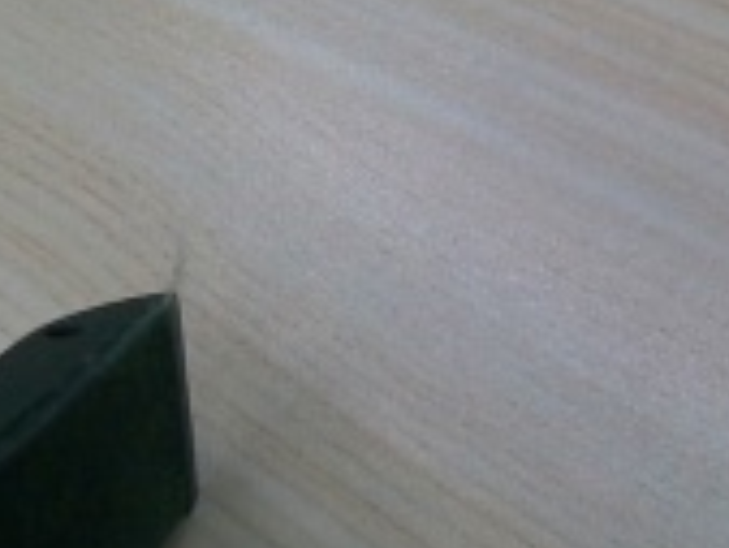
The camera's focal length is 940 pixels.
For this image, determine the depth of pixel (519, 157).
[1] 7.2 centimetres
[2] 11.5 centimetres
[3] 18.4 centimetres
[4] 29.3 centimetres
[2]
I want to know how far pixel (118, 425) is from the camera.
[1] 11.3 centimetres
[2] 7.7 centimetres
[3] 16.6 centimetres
[2]
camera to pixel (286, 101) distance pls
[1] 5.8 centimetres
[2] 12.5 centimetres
[2]
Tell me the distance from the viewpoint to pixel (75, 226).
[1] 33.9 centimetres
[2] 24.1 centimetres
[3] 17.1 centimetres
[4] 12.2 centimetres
[4]
